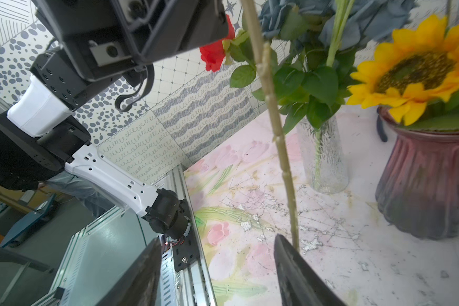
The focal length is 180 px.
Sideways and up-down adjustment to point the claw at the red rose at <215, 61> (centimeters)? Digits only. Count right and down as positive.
[+0, -7]
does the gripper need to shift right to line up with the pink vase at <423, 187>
Yes.
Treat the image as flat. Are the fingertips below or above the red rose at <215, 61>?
Below.
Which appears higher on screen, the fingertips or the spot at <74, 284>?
The fingertips.
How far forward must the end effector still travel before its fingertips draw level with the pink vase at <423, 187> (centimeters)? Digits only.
12
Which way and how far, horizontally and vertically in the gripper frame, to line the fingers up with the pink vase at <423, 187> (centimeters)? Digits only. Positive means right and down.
[+27, +6]
